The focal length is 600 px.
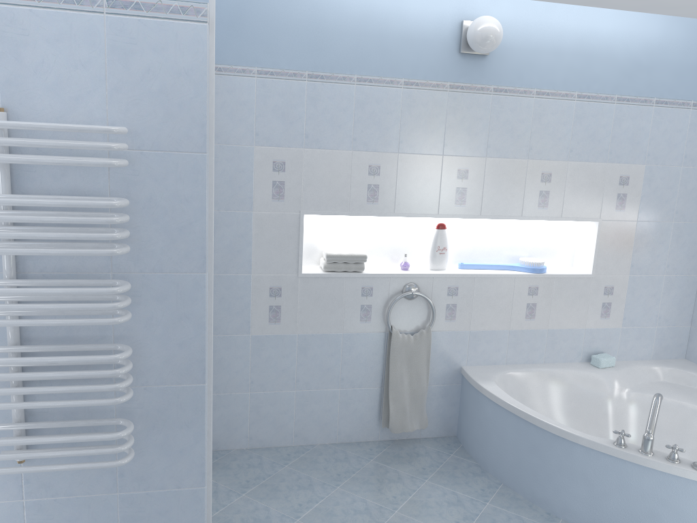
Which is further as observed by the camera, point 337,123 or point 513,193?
point 513,193

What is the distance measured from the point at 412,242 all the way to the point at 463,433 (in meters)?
1.16

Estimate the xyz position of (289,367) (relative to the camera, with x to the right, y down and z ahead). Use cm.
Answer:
(-33, 58, 334)

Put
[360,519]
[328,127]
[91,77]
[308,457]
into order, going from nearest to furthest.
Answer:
[91,77] < [360,519] < [328,127] < [308,457]

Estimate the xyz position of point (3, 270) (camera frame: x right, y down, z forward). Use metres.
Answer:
(-0.90, 0.02, 1.57)

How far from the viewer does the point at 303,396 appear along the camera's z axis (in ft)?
11.1

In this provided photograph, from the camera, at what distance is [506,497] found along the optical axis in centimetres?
304

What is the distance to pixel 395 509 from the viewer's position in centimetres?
290

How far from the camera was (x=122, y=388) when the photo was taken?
159 cm

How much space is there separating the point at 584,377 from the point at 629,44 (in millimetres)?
1923

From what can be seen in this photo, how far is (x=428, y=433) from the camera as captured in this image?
361 centimetres

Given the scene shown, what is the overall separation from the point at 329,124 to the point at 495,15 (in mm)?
1058

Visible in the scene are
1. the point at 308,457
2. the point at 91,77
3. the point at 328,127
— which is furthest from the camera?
the point at 308,457

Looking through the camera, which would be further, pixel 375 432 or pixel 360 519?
pixel 375 432

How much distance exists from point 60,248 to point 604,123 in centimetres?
299

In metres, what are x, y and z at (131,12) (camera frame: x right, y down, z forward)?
(-0.55, -0.63, 1.53)

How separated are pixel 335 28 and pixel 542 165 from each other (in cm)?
137

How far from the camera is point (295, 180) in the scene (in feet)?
10.3

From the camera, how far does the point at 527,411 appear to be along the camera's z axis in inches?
118

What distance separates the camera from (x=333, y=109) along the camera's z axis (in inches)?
122

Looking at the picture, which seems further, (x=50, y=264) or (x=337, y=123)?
(x=337, y=123)

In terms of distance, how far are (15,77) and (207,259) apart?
25.7 inches

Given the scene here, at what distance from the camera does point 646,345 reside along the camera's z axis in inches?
150
